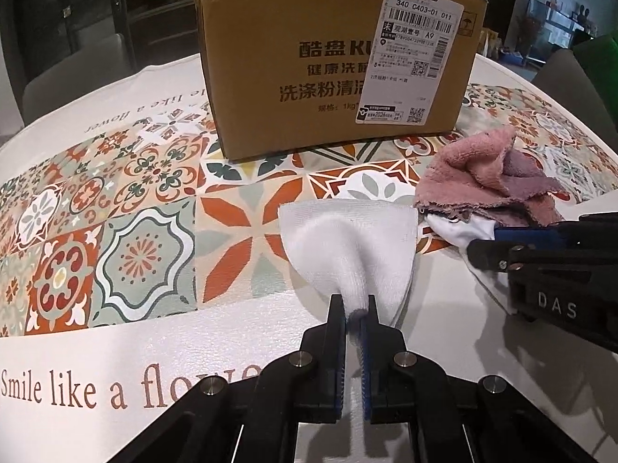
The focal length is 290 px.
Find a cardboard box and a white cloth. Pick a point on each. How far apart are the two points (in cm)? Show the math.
Cardboard box: pixel (286, 41), depth ≈ 16.1 cm
White cloth: pixel (354, 249), depth ≈ 13.6 cm
Gap across the image ≈ 14.4 cm
Depth gap = 16.1 − 13.6 = 2.5 cm
Distance = √(gap across the image² + depth gap²) = √(14.4² + 2.5²) = 14.6 cm
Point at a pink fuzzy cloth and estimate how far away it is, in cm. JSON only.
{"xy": [478, 175], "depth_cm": 20.8}
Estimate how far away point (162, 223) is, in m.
0.181
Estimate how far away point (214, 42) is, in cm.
14.3
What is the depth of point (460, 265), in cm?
17.9
